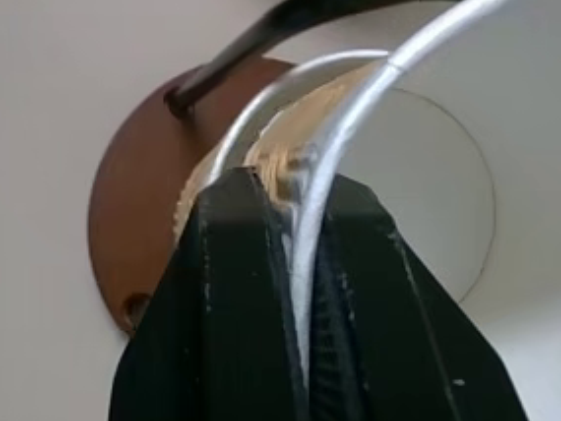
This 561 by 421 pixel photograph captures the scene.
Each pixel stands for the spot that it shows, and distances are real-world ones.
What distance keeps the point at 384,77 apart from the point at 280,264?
20mm

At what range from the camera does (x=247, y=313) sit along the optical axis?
0.066m

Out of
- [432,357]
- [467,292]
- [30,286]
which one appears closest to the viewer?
[432,357]

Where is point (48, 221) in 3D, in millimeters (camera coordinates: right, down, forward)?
(-72, 4, 237)

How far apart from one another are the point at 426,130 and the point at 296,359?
88 millimetres

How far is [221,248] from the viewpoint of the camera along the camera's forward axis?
7.1 cm

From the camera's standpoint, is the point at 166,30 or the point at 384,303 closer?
the point at 384,303

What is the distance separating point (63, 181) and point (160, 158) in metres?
0.031

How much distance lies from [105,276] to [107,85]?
0.060 meters

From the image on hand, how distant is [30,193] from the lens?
23.5cm

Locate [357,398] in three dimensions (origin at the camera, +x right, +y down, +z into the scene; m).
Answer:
(0.006, 0.015, 0.064)

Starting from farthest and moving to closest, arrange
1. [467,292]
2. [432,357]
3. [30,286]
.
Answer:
[30,286]
[467,292]
[432,357]

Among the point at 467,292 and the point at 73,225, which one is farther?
the point at 73,225

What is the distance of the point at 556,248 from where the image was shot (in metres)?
0.146

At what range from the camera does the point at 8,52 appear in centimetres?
23.3

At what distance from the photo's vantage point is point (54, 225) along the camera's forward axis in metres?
0.238

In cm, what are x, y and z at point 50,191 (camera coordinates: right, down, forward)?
(-7.1, -0.5, 23.7)

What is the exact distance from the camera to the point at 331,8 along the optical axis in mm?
126

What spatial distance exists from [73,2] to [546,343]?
172 mm

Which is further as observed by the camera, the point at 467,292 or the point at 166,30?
the point at 166,30

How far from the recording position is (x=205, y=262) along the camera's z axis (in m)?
0.070

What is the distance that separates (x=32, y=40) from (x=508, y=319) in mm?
163

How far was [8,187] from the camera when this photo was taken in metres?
0.233
